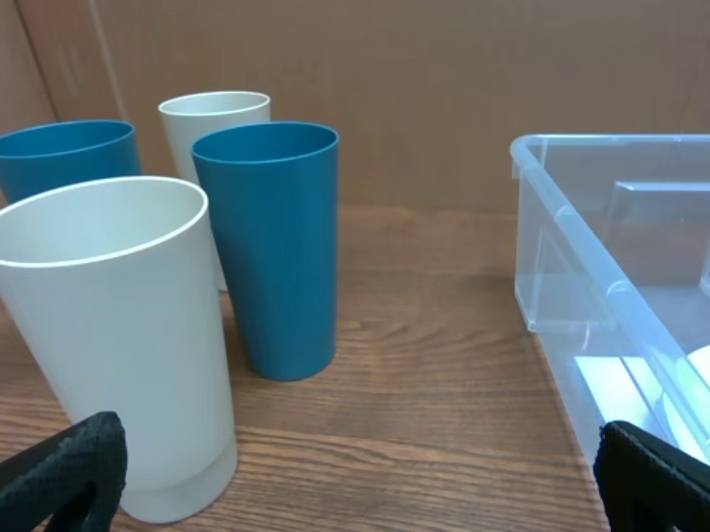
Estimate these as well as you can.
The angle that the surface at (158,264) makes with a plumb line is 7 deg.
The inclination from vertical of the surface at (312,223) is 5 deg.
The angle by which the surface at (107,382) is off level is 87 deg.
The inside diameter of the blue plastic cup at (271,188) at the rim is 0.086 m.
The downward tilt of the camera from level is 30 deg.
